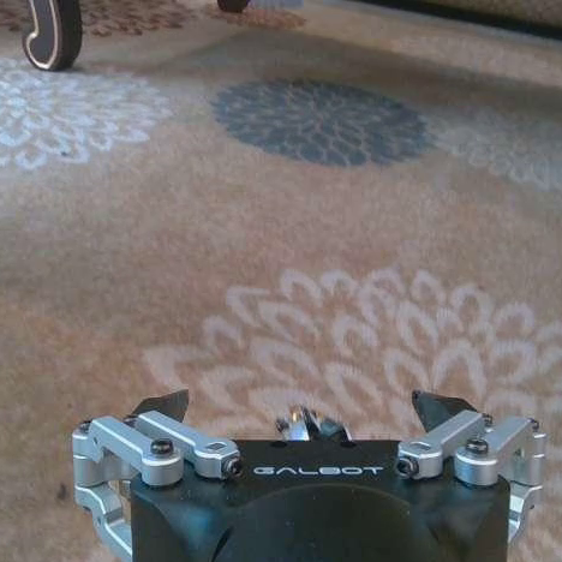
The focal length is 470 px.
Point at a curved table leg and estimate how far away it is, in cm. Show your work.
Pixel: (51, 30)
Edge pixels: (27, 36), (82, 36)
Apparent size = 82 - 27 = 55 px
Actual size ~ 9.2 cm
Distance from the camera = focal length * actual size / apparent size = 470 * 9.2 / 55 = 78.6 cm
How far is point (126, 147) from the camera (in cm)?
63.4
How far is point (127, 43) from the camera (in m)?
1.000
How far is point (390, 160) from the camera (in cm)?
68.7
